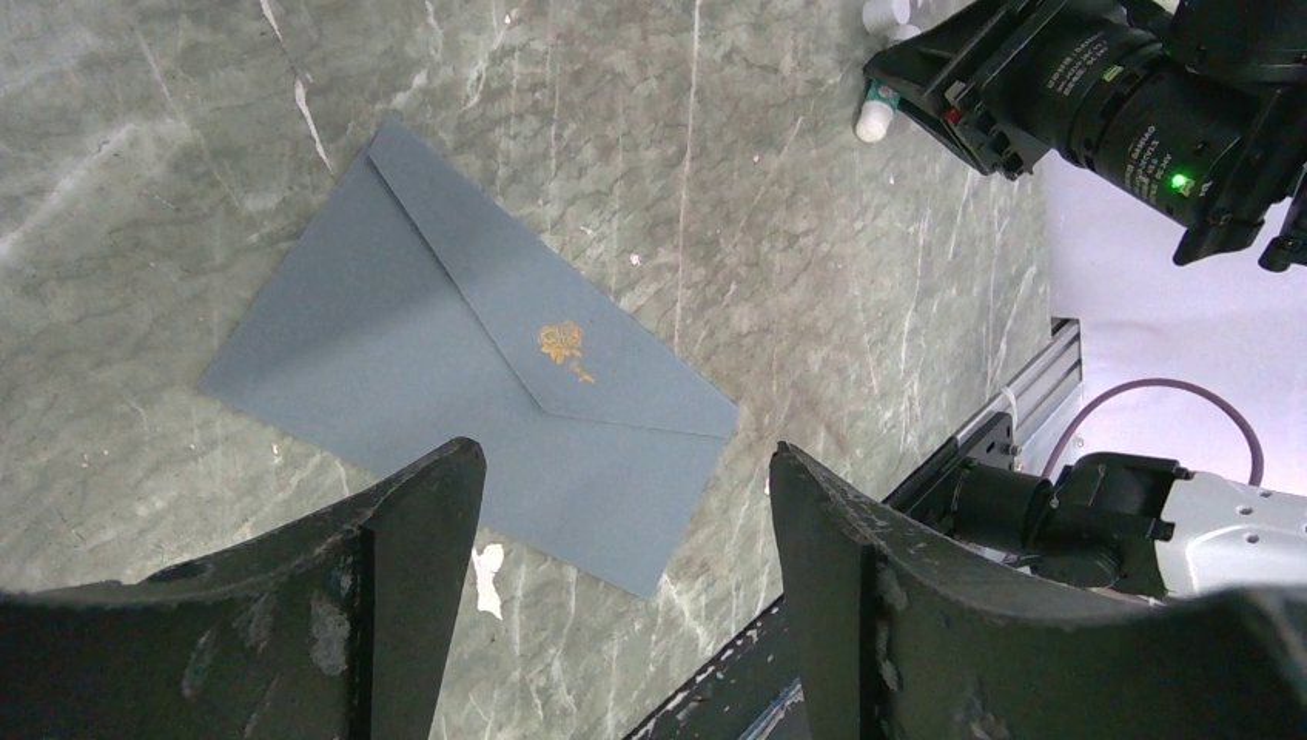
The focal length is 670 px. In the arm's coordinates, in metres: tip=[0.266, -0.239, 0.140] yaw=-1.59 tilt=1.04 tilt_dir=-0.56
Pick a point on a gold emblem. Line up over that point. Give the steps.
Gold emblem: pixel (560, 335)
Going straight down, the gripper lands at: (409, 403)
Gap right in the image ≈ 0.064 m
Gap up in the image ≈ 0.025 m
Image right, in the arm's axes = (cos(yaw), sin(yaw)) = (cos(-1.59), sin(-1.59)) = (-0.019, -1.000)
Image up, in the arm's axes = (-sin(yaw), cos(yaw)) = (1.000, -0.019)
Move = gap right × image right + gap up × image up = 0.064 × (-0.019, -1.000) + 0.025 × (1.000, -0.019) = (0.024, -0.064) m
Goal = tip + move = (0.266, -0.239) + (0.024, -0.064) = (0.290, -0.303) m
Length of the move = √(0.024² + (-0.064)²) = 0.068 m
Lined up to begin with (within 0.02 m)? 0.068 ≥ 0.02, so no
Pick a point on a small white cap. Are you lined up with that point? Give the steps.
Small white cap: pixel (877, 114)
Going straight down, the gripper lands at: (409, 403)
Gap right in the image ≈ 0.283 m
Gap up in the image ≈ 0.163 m
Image right, in the arm's axes = (cos(yaw), sin(yaw)) = (cos(-1.59), sin(-1.59)) = (-0.019, -1.000)
Image up, in the arm's axes = (-sin(yaw), cos(yaw)) = (1.000, -0.019)
Move = gap right × image right + gap up × image up = 0.283 × (-0.019, -1.000) + 0.163 × (1.000, -0.019) = (0.158, -0.286) m
Goal = tip + move = (0.266, -0.239) + (0.158, -0.286) = (0.424, -0.525) m
Length of the move = √(0.158² + (-0.286)²) = 0.327 m
Lined up (within 0.02 m)? 0.327 ≥ 0.02, so no
